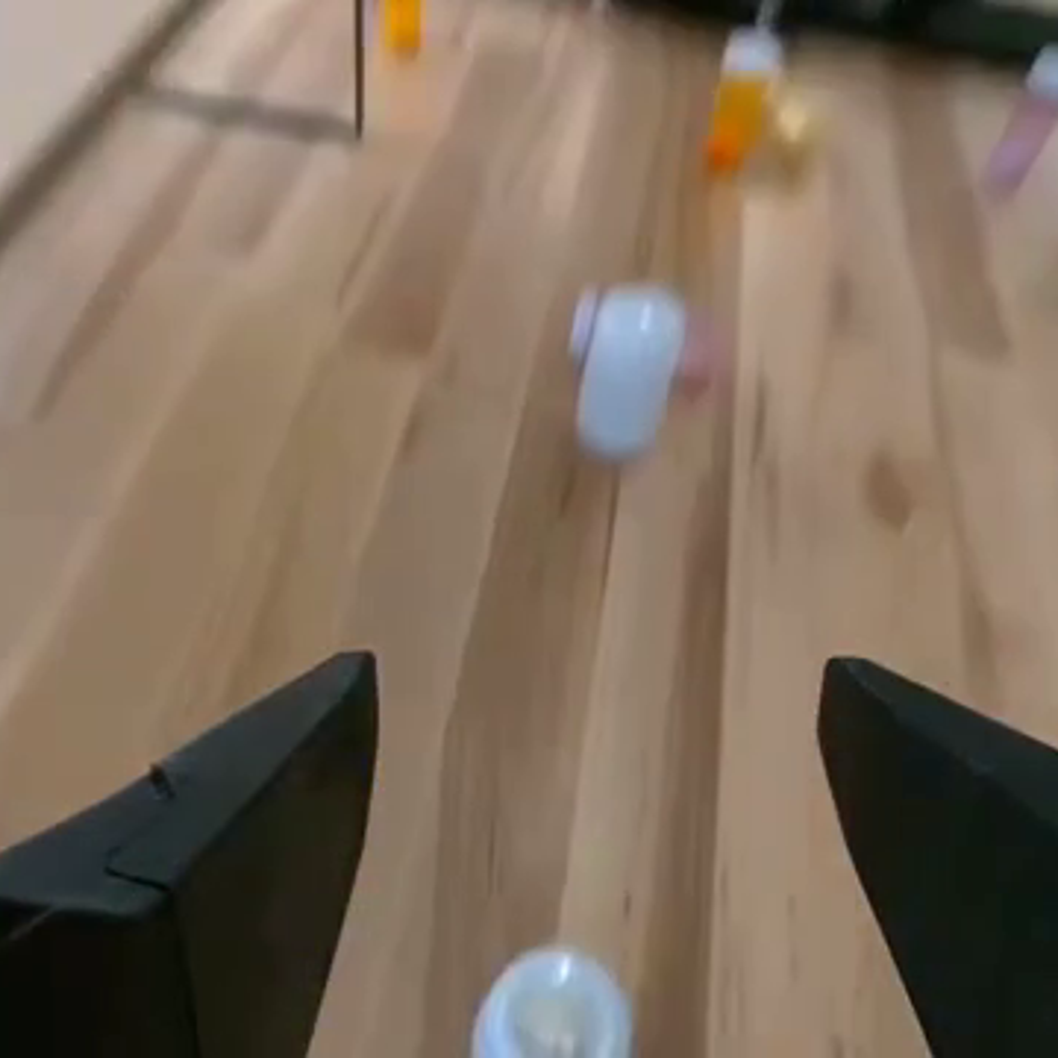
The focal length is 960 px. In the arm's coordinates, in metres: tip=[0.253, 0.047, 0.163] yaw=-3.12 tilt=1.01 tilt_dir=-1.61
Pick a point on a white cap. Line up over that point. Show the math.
White cap: pixel (551, 1009)
Going straight down, the gripper lands at: (507, 1024)
Offset right in the picture ≈ 0.012 m
Offset up in the picture ≈ 0.004 m
Picture right, in the arm's axes = (cos(yaw), sin(yaw)) = (cos(-3.12), sin(-3.12)) = (-1.000, -0.022)
Picture up, in the arm's axes = (-sin(yaw), cos(yaw)) = (0.022, -1.000)
Move = offset right × picture right + offset up × picture up = 0.012 × (-1.000, -0.022) + 0.004 × (0.022, -1.000) = (-0.012, -0.004) m
New position = tip + move = (0.253, 0.047) + (-0.012, -0.004) = (0.241, 0.043) m
Length of the move = √((-0.012)² + (-0.004)²) = 0.013 m
Lined up before the move (within 0.02 m)? 0.013 < 0.02, so yes
